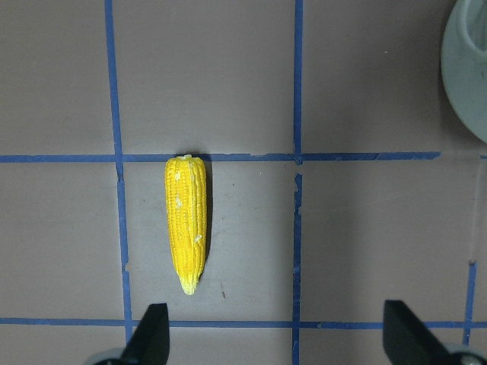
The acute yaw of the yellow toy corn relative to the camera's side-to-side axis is 89 degrees.
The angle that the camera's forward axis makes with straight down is 9 degrees.
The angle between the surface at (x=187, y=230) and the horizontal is 10 degrees.
